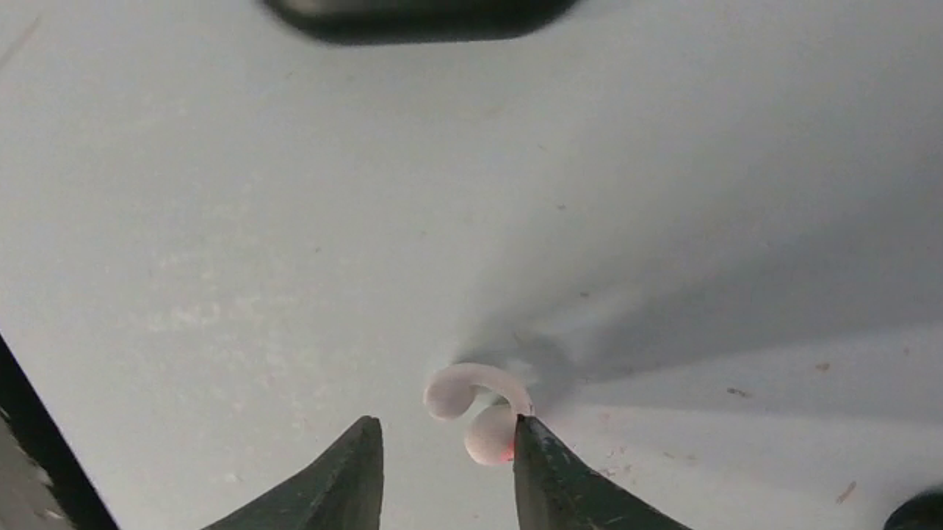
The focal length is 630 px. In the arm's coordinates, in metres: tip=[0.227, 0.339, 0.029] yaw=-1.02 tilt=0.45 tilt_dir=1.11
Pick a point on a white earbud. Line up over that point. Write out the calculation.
White earbud: pixel (456, 382)
Where the gripper would land: (460, 398)
Gap right in the picture ≈ -0.002 m
Gap up in the picture ≈ 0.003 m
Picture right, in the arm's axes = (cos(yaw), sin(yaw)) = (cos(-1.02), sin(-1.02)) = (0.523, -0.852)
Picture up, in the arm's axes = (-sin(yaw), cos(yaw)) = (0.852, 0.523)
Move = gap right * picture right + gap up * picture up = -0.002 * (0.523, -0.852) + 0.003 * (0.852, 0.523) = (0.002, 0.003) m
Target = tip + move = (0.227, 0.339) + (0.002, 0.003) = (0.229, 0.342) m
Length of the move = sqrt(0.002^2 + 0.003^2) = 0.004 m
Lined up before the move (within 0.02 m)? 0.004 < 0.02, so yes
